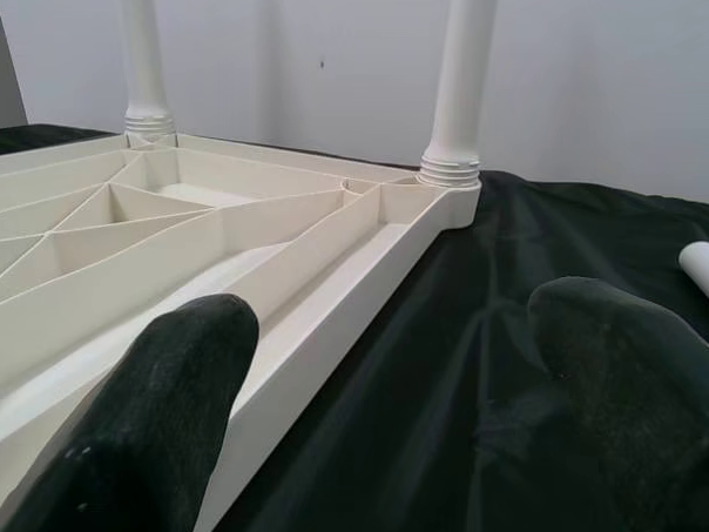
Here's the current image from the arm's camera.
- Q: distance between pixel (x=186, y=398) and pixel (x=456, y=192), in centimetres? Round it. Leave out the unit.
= 34
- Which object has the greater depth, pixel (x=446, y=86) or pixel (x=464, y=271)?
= pixel (x=446, y=86)
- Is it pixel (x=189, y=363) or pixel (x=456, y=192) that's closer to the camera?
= pixel (x=189, y=363)
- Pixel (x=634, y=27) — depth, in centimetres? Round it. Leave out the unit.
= 49
